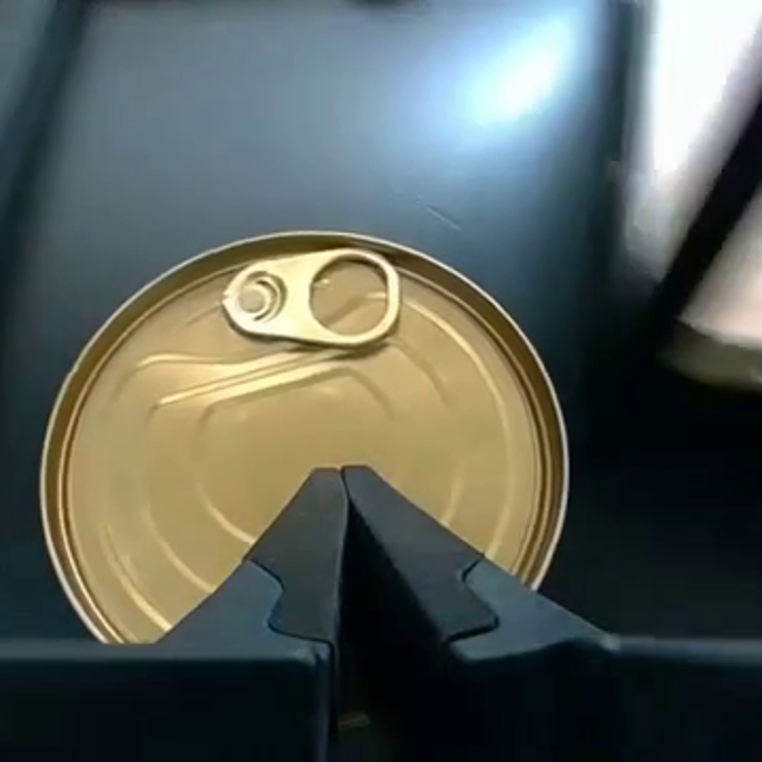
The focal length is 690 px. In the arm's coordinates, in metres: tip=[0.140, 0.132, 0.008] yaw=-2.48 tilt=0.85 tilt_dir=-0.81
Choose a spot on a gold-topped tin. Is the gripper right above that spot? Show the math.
Gold-topped tin: pixel (307, 432)
Spot straight below the gripper: (351, 530)
Error right in the image ≈ -0.006 m
Error up in the image ≈ 0.014 m
Image right, in the arm's axes = (cos(yaw), sin(yaw)) = (cos(-2.48), sin(-2.48)) = (-0.789, -0.614)
Image up, in the arm's axes = (-sin(yaw), cos(yaw)) = (0.614, -0.789)
Move = error right × image right + error up × image up = -0.006 × (-0.789, -0.614) + 0.014 × (0.614, -0.789) = (0.013, -0.007) m
Goal = tip + move = (0.140, 0.132) + (0.013, -0.007) = (0.153, 0.125) m
Distance to move = √(0.013² + (-0.007)²) = 0.015 m
Lined up (within 0.02 m)? 0.015 < 0.02, so yes
